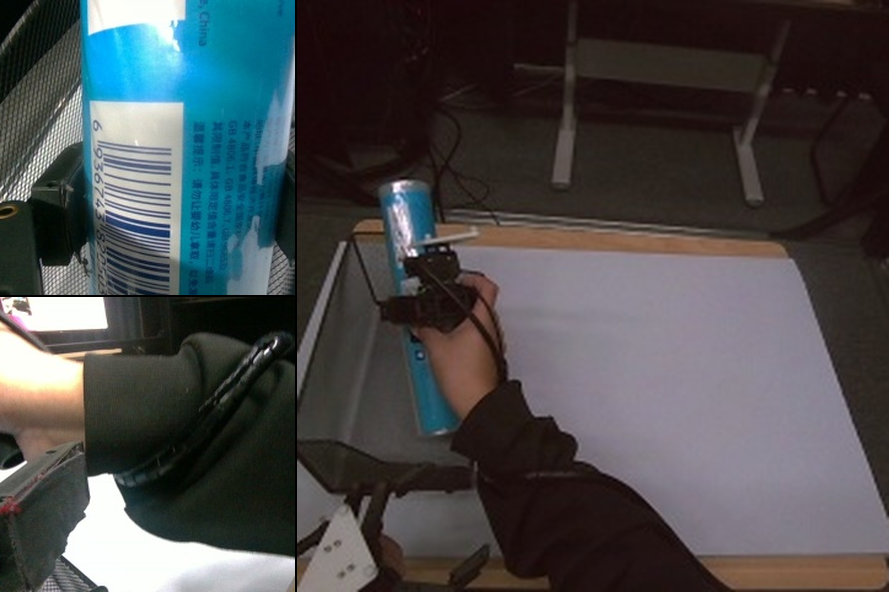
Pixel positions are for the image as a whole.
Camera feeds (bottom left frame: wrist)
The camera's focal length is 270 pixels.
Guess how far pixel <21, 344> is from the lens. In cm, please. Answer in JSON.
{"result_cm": 16.8}

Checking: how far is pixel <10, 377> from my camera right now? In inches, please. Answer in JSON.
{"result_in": 5.8}

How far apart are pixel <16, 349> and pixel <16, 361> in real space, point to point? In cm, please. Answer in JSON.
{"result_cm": 1.4}

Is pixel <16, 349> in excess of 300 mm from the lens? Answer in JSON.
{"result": false}

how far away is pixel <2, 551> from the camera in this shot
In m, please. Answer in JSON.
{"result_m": 0.067}

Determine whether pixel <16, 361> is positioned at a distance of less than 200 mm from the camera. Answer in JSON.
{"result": true}

